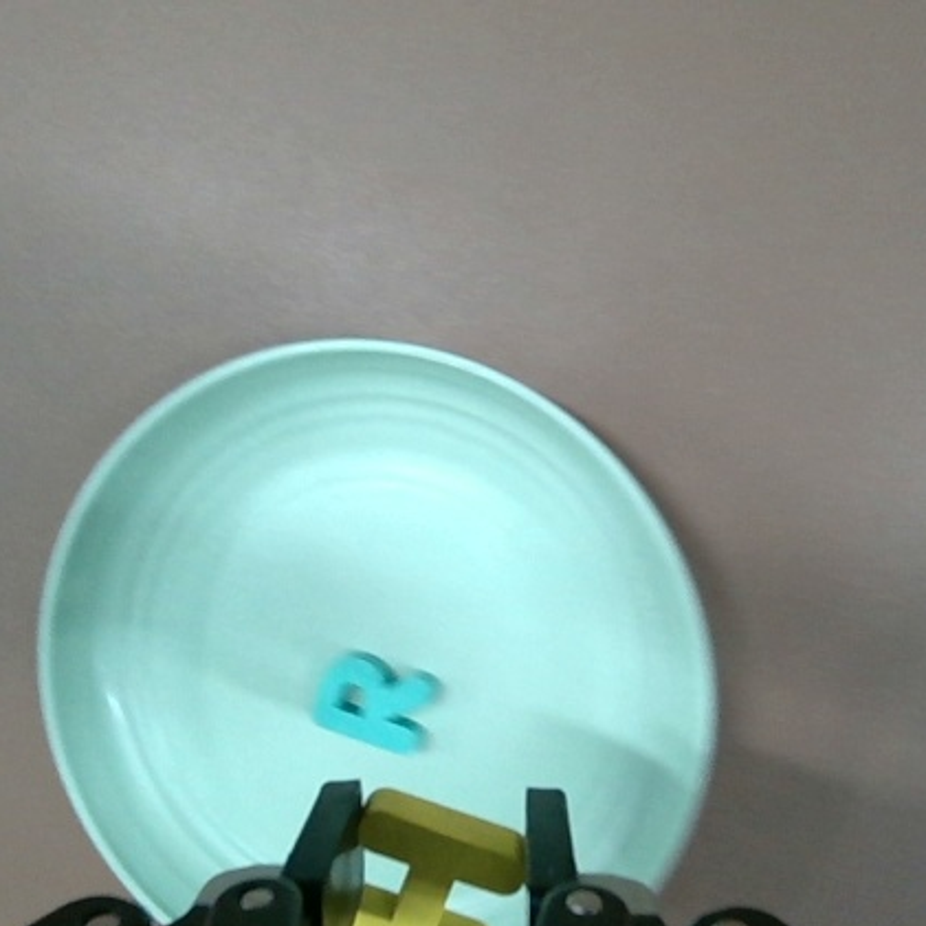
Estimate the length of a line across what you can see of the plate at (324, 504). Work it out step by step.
Physical span ≈ 19.4 cm
Opposite edges: (39, 645), (698, 598)
Span in the image = √((698 − 39)² + (645 − 598)²) = 661 px
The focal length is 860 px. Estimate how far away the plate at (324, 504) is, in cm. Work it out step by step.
Depth = focal length × physical span / span in the image = 860 × 19.4 / 661 = 25.2 cm
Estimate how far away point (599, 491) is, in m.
0.232
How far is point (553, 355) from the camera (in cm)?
24.8
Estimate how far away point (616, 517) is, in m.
0.232
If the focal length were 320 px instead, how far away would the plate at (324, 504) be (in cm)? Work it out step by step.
Depth = focal length × physical span / span in the image = 320 × 19.4 / 661 = 9.4 cm
